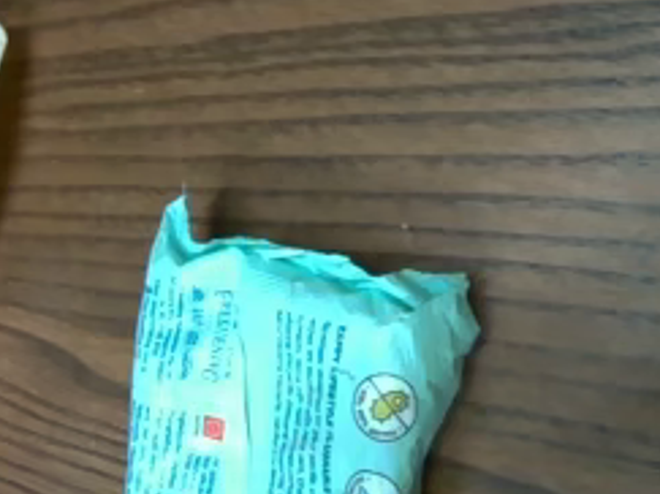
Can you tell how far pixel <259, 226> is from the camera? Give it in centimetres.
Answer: 21.2 cm or so.
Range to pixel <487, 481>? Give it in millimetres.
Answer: About 186 mm.
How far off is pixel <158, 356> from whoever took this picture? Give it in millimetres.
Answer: Estimated at 199 mm.
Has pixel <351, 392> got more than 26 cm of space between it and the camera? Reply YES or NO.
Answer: NO
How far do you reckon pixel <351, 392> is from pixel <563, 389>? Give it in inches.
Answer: Estimated: 1.8 in.
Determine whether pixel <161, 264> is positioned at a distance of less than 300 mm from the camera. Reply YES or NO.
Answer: YES
